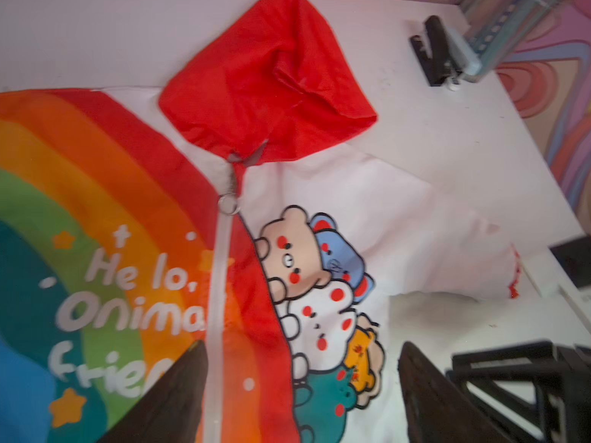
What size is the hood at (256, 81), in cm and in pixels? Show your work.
True size ≈ 17.2 cm
Edge pixels: (218, 37), (317, 151)
Apparent size = √((317 - 218)² + (151 - 37)²) = 151 px
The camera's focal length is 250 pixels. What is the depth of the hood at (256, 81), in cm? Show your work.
Depth = focal length · true size / apparent size = 250 · 17.2 / 151 = 28.5 cm
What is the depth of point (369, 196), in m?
0.33
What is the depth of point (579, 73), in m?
0.46
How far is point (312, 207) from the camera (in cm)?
30.0
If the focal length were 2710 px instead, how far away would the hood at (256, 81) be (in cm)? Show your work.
Depth = focal length · true size / apparent size = 2710 · 17.2 / 151 = 308.7 cm
